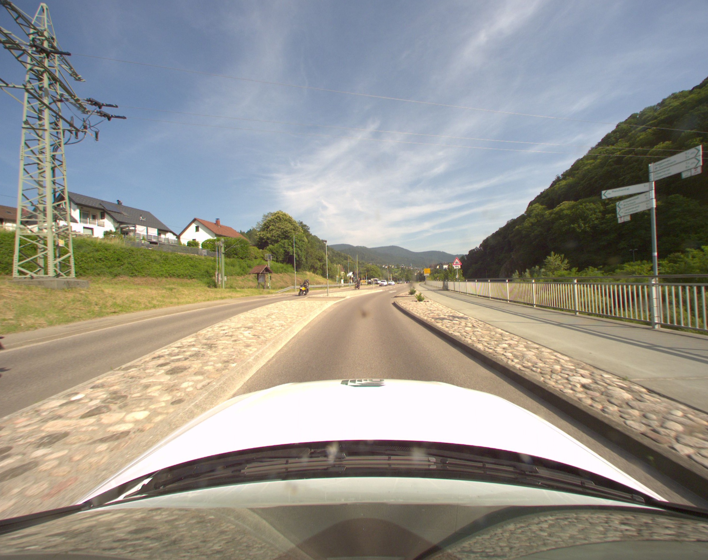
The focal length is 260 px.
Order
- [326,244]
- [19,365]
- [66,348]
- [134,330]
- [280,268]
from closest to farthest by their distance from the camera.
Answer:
[19,365] < [66,348] < [134,330] < [326,244] < [280,268]

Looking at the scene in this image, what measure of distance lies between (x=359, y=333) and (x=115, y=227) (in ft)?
188

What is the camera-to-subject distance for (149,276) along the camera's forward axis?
110 ft

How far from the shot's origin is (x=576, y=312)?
8.45 m

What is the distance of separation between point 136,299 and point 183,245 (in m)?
52.4

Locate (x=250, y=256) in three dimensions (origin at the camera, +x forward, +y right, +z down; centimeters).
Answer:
(5637, -2315, -472)

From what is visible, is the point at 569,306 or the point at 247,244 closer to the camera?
the point at 569,306

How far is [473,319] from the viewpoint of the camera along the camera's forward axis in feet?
28.8

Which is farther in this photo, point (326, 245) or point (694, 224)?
point (694, 224)

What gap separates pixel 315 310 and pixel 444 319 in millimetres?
6514

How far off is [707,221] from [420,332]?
4704 inches

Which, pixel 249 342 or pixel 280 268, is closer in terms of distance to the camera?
pixel 249 342

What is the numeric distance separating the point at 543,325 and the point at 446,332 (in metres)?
2.63

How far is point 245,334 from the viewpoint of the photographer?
633 centimetres

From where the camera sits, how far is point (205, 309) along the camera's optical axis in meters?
16.5

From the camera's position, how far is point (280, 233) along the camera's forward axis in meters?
70.4

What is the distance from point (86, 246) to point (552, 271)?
97.5m

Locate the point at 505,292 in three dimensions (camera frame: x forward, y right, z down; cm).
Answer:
(1357, 750, 71)

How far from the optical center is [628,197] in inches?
262

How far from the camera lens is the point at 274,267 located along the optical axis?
6530 centimetres

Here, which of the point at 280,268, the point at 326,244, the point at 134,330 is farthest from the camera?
the point at 280,268

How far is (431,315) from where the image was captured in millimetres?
10129

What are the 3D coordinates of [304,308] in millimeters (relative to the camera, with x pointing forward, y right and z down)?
(14071, -2917, 1563)
